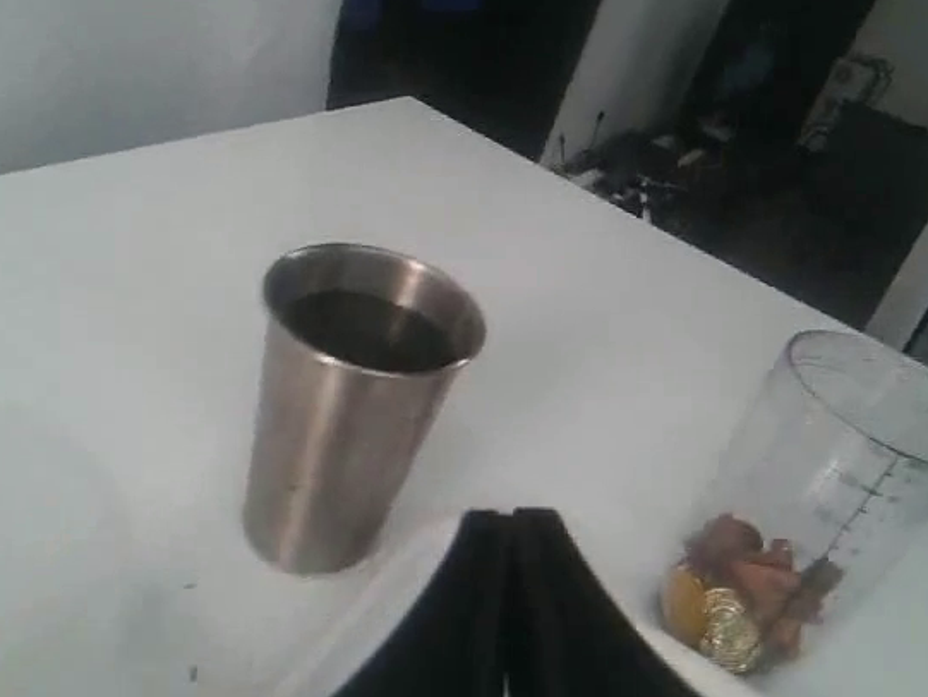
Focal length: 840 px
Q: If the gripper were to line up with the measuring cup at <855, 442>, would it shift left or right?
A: right
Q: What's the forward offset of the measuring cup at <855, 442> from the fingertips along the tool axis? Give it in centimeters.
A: Looks like 18.5 cm.
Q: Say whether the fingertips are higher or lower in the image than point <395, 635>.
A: The fingertips are higher in the image.
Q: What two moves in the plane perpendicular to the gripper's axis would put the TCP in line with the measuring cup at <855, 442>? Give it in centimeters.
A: You'd move 13.4 cm to the right and 8.0 cm down.
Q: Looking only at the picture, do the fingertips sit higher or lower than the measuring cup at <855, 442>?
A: In the picture, the fingertips appear lower than the measuring cup at <855, 442>.
